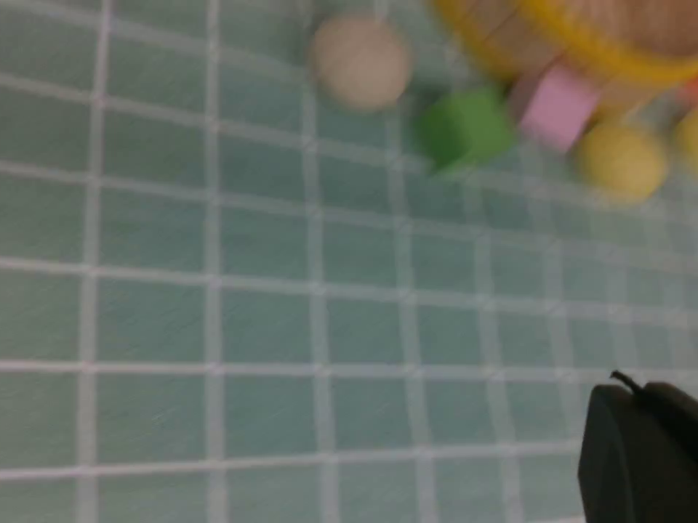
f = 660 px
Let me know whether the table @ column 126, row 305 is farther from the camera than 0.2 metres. yep
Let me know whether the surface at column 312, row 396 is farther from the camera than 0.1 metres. yep
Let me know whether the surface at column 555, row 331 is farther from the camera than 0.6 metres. nope
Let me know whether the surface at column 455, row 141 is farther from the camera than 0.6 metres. nope
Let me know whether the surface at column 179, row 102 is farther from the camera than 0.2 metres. yep
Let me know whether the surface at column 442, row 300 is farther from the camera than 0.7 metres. nope
